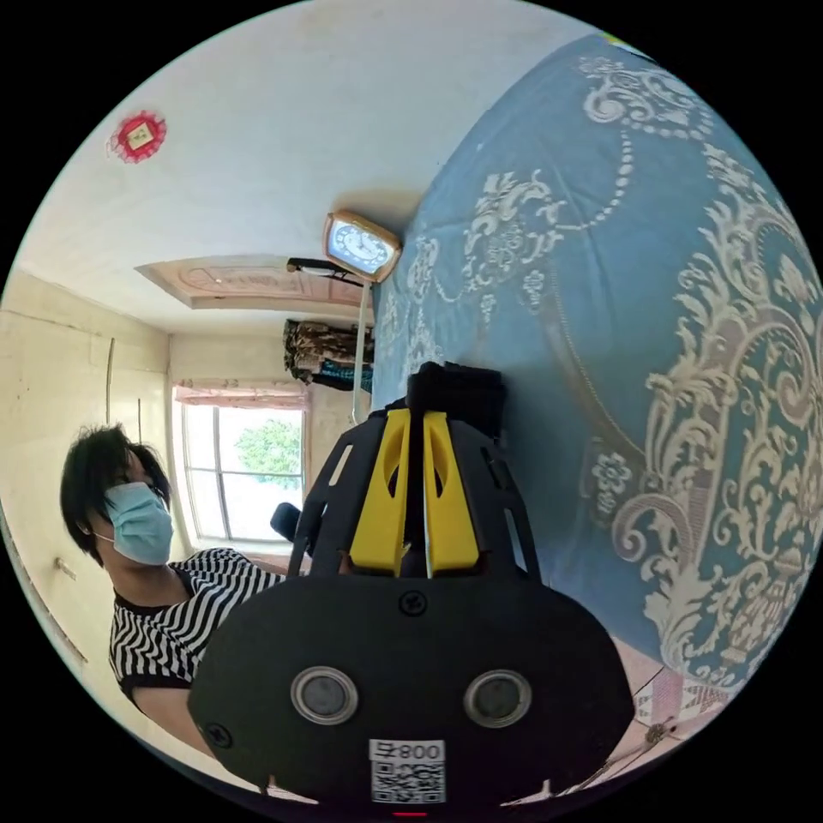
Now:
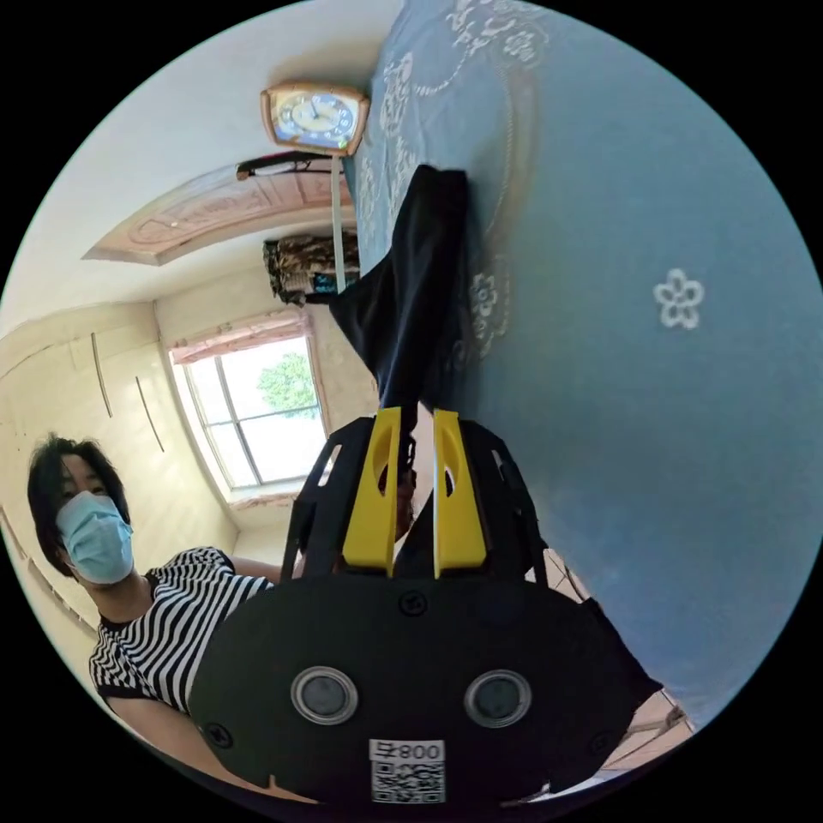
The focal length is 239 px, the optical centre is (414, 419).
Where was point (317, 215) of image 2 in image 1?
[336, 310]
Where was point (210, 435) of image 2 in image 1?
[190, 479]
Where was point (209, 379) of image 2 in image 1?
[203, 425]
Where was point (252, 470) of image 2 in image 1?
[223, 522]
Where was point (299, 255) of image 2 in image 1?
[315, 340]
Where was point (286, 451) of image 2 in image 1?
[261, 513]
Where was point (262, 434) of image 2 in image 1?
[236, 490]
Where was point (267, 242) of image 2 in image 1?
[289, 320]
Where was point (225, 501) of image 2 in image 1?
[190, 546]
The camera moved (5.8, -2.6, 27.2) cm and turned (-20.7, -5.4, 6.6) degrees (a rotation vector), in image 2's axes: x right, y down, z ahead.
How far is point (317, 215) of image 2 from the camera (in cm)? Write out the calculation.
Match in image 1: (336, 310)
Lens distortion: too large to triangulate
Depth by eye ≈ 143.4 cm
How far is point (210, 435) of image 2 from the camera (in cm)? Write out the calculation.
Match in image 1: (190, 479)
Lens distortion: too large to triangulate
Depth by eye ≈ 300.3 cm
